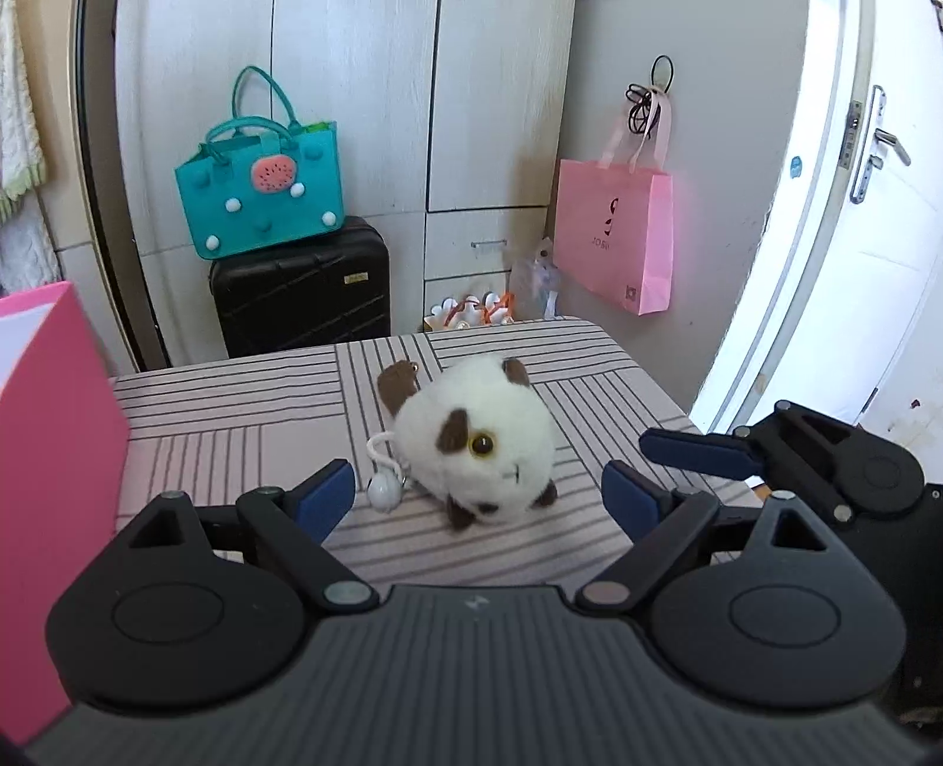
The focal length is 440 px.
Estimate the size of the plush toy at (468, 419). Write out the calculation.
Actual size ≈ 7.2 cm
Edges: (458, 363), (486, 522)
Size in the image = √((486 − 458)² + (522 − 363)²) = 161 px
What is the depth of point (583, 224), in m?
0.871
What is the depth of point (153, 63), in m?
0.542
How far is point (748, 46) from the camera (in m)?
0.453
